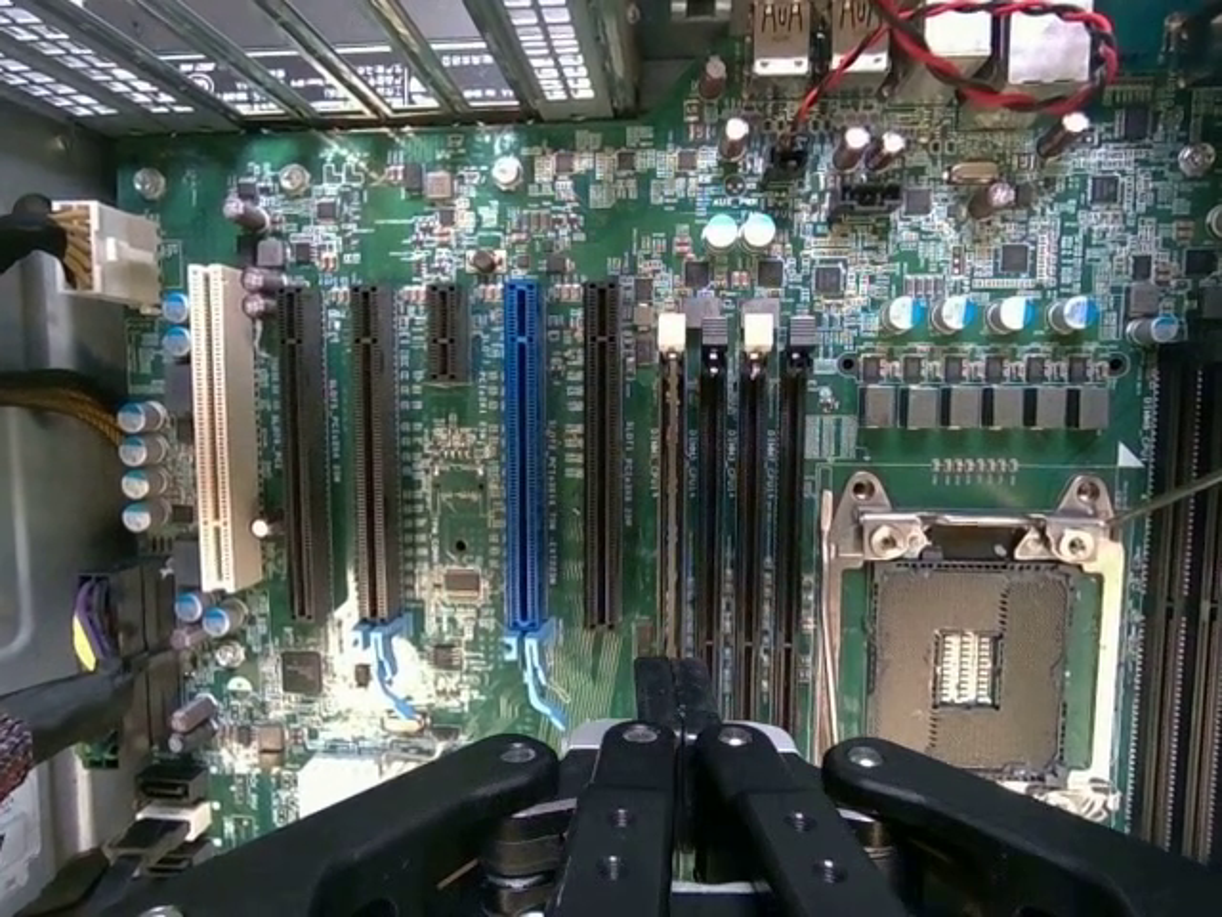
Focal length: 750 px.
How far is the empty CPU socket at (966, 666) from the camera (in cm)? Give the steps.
Real span ≈ 4.8 cm
Edge pixels: (874, 664), (1063, 670)
Span in pixels = √((1063 − 874)² + (670 − 664)²) = 189 px
Distance = focal length × real span ÷ span in pixels = 750 × 4.8 ÷ 189 = 19.0 cm
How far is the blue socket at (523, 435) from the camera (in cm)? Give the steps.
Real span ≈ 9.0 cm
Edge pixels: (522, 277), (526, 631)
Span in pixels = √((526 − 522)² + (631 − 277)²) = 354 px
Distance = focal length × real span ÷ span in pixels = 750 × 9.0 ÷ 354 = 19.1 cm
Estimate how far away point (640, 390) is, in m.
0.195
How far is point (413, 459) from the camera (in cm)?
20.2
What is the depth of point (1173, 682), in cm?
19.1
